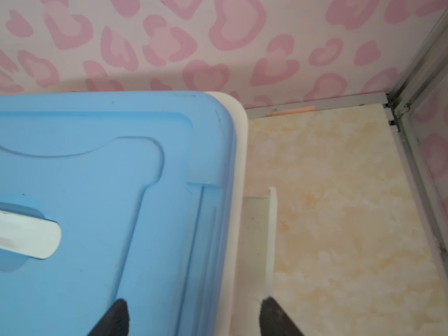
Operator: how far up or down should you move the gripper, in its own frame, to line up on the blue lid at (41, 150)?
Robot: 2.6 centimetres up
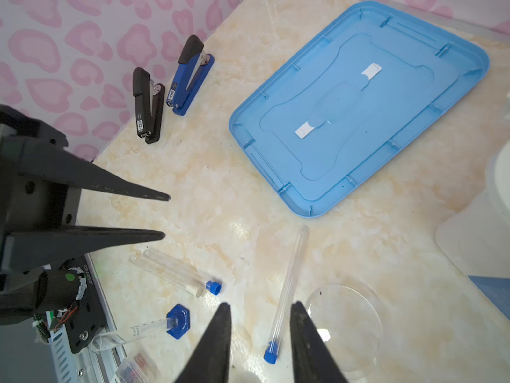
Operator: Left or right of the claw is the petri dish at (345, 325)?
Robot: right
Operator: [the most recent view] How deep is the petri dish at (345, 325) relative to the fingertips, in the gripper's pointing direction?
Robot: 10.3 centimetres
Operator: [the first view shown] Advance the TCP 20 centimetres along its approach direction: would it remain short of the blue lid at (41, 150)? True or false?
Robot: false
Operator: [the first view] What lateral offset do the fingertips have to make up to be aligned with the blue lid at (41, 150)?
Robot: 12.9 centimetres to the left
